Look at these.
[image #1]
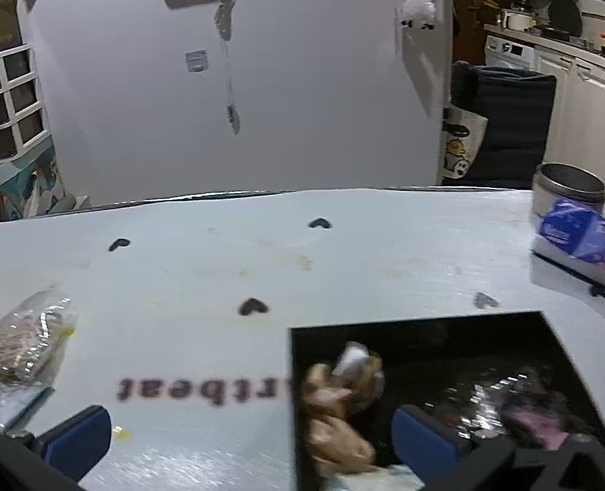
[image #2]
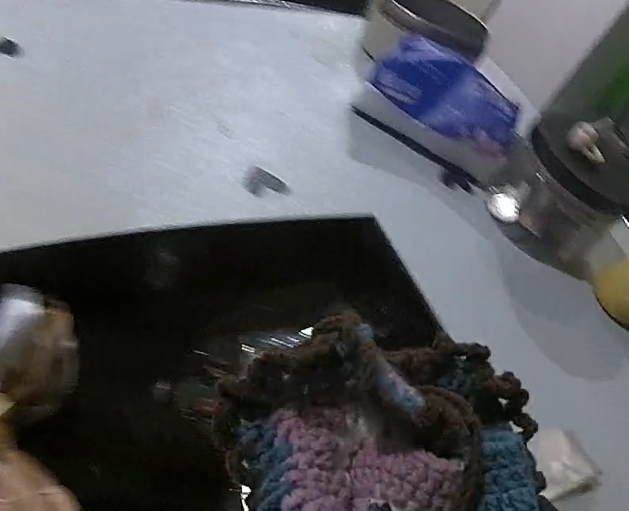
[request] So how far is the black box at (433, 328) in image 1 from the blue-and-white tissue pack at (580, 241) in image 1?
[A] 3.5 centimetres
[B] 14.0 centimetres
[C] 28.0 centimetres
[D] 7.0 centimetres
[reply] [C]
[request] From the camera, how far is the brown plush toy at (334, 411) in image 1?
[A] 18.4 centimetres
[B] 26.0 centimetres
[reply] [B]
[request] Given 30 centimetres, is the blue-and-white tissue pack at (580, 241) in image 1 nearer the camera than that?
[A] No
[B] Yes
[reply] [A]
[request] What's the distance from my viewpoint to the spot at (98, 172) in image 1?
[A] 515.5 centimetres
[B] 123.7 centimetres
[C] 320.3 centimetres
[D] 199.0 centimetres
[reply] [B]
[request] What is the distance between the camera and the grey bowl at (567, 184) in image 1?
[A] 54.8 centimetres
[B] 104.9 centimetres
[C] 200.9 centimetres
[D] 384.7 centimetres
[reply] [A]
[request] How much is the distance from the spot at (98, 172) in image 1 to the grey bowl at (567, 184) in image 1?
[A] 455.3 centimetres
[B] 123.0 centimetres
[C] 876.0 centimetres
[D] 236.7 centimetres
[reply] [B]
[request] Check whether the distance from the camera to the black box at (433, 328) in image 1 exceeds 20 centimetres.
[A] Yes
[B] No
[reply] [A]
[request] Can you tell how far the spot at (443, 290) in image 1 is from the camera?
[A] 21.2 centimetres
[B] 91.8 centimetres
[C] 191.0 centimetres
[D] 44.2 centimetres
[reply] [D]
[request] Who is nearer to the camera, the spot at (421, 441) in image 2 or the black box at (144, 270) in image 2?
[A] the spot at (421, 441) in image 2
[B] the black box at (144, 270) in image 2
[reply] [A]
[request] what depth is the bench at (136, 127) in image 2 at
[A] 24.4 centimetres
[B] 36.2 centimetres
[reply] [B]
